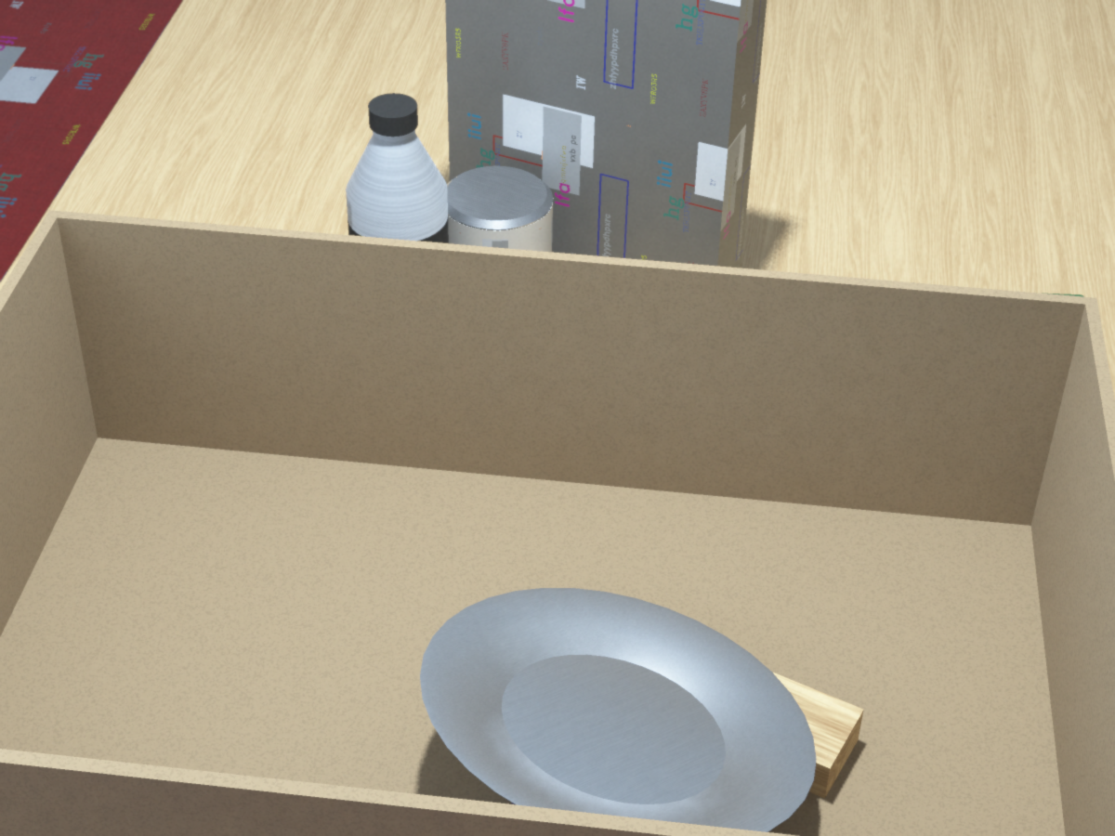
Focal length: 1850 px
Is the distance from the camera to the point at (132,807) greater than the distance to the plate at pixel (616,711)? Write 1 for yes and 0 for no. 0
Where along the depth axis is the point at (226,333), counting from the camera? 1111 mm.
Find the depth of the point at (913,369). 1065 mm.
distance from camera to the point at (681,582)? 1086 mm.
What's the depth of the point at (601,579) in this frame? 1087 mm.
So how far away from us is the point at (236,283) in this picture? 1086 mm.
Next, the distance between the plate at pixel (616,711) and the point at (601,579). 146 mm.
